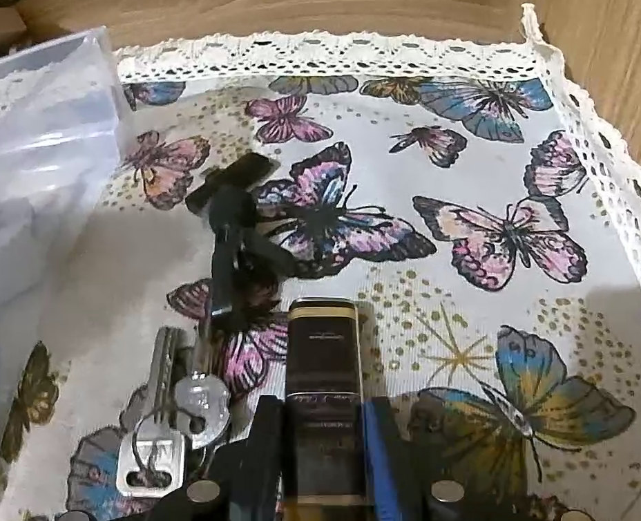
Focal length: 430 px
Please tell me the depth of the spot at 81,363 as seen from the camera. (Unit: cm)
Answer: roughly 13.5 centimetres
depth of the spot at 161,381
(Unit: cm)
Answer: roughly 13.1 centimetres
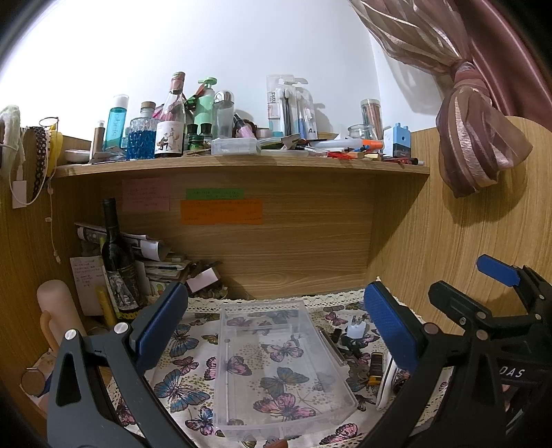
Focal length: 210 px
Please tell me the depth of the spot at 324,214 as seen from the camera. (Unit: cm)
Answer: roughly 55.5 centimetres
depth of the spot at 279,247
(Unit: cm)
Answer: roughly 55.5 centimetres
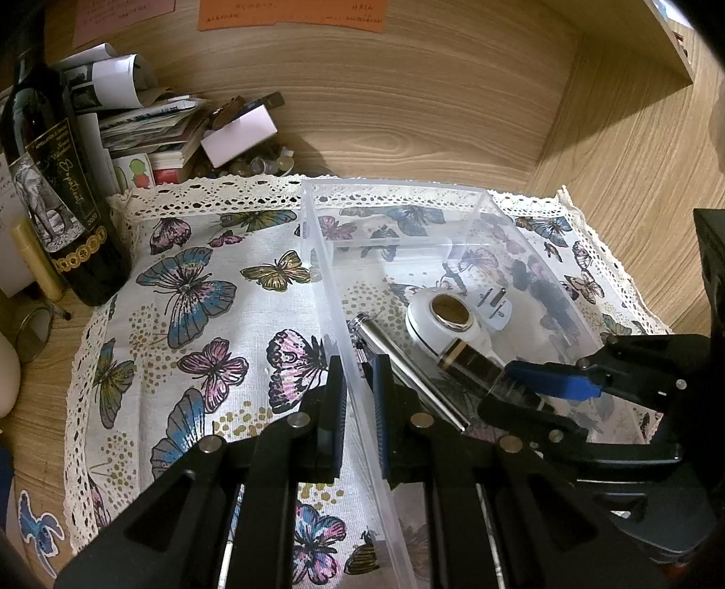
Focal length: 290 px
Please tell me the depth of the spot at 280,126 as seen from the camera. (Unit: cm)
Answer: roughly 29.5 centimetres
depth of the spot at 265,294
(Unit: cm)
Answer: roughly 21.0 centimetres
